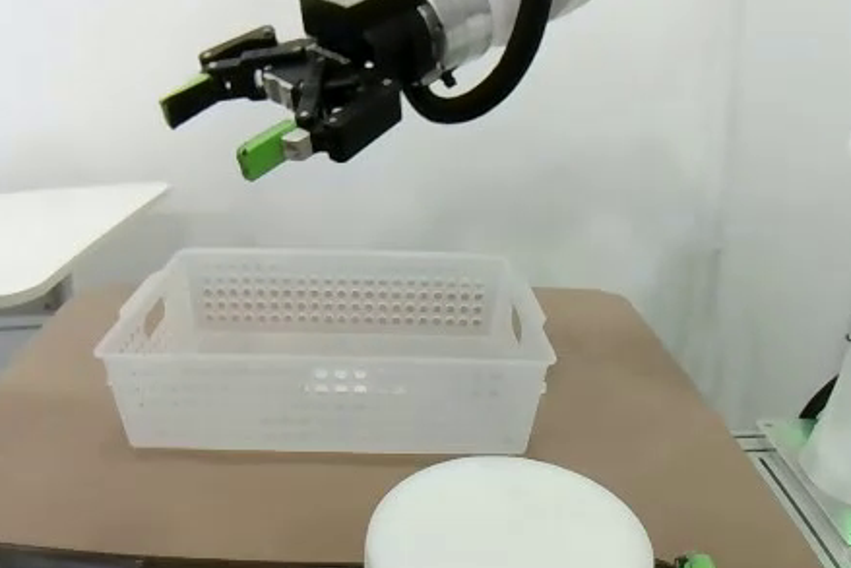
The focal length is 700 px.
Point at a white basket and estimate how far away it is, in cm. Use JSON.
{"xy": [318, 326], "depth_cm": 60.5}
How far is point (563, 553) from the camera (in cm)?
12.3
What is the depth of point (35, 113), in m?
1.227
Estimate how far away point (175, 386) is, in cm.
40.3
